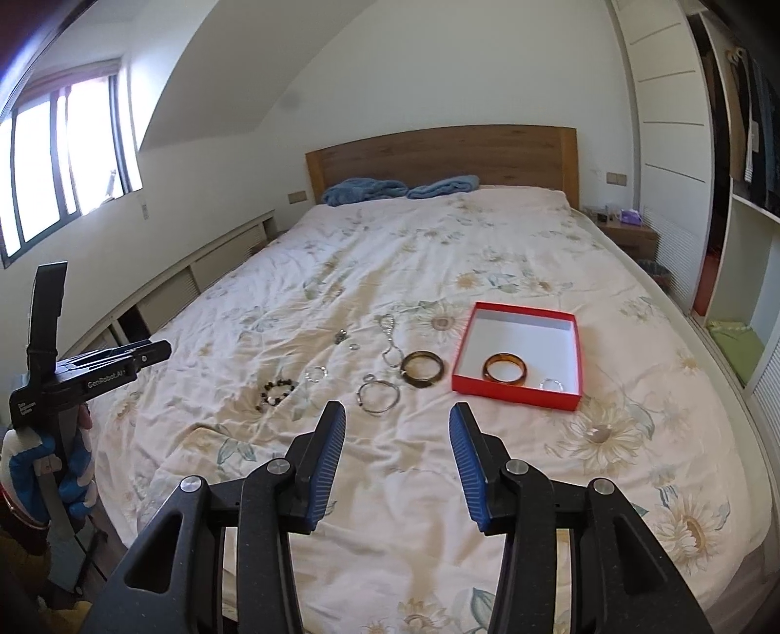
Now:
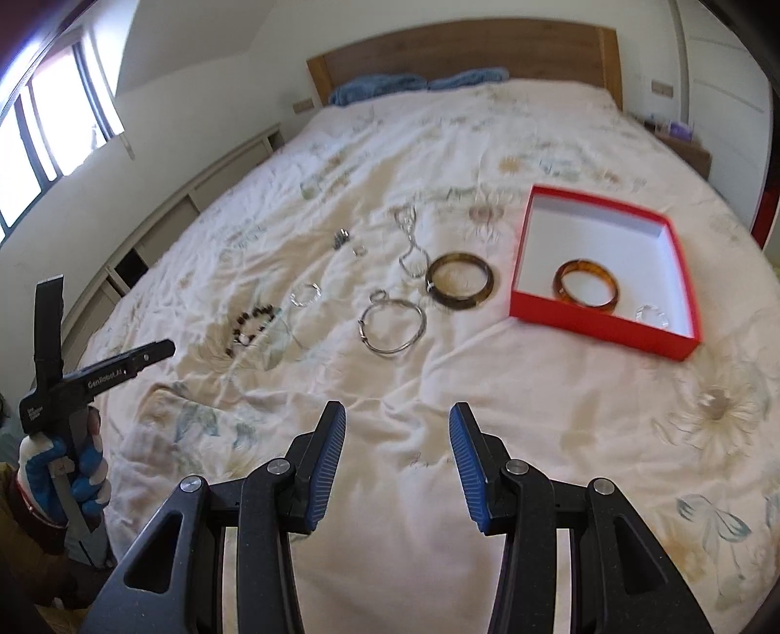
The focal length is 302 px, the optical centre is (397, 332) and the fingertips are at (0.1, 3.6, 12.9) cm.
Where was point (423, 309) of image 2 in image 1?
[398, 387]
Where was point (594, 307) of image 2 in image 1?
[507, 382]
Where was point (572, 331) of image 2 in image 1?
[491, 397]
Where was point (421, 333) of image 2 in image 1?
[396, 401]
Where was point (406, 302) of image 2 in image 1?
[387, 383]
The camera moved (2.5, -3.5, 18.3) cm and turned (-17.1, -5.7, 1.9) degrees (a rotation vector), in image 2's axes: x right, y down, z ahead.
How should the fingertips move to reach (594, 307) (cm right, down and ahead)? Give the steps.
Match in image 1: (507, 382)
Lens distortion: too large to triangulate
Depth: about 25.1 cm
Right of the camera: about 19.5 cm
Down from the camera: about -2.5 cm
From the fingertips = (right, down, depth) - fingertips = (19.5, -2.5, 25.1) - (0.1, 3.6, 12.9) = (19.4, -6.1, 12.2) cm
Between the fingers? no
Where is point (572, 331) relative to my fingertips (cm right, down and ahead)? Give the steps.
Match in image 1: (491, 397)
Lens distortion: too large to triangulate
Depth: about 24.9 cm
Right of the camera: about 16.5 cm
Down from the camera: about -0.1 cm
From the fingertips = (right, down, depth) - fingertips = (16.5, -0.1, 24.9) - (0.1, 3.6, 12.9) = (16.4, -3.7, 12.0) cm
Between the fingers? no
